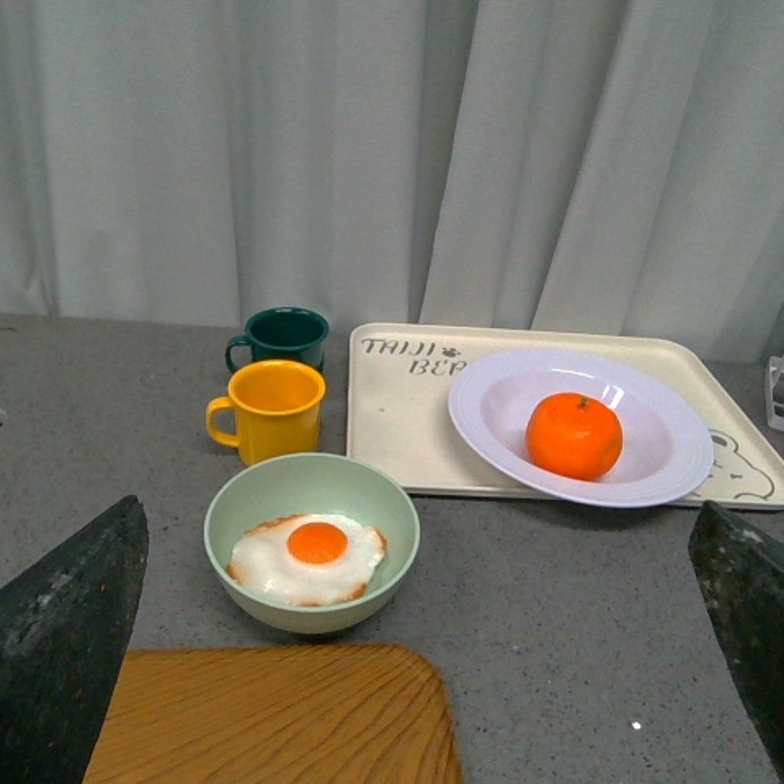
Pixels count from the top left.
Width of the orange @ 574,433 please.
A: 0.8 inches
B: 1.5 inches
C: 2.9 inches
C

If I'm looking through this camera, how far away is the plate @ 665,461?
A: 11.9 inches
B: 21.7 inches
B

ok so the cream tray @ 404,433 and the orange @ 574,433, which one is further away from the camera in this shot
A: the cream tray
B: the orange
A

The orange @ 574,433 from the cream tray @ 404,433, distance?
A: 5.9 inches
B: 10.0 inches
A

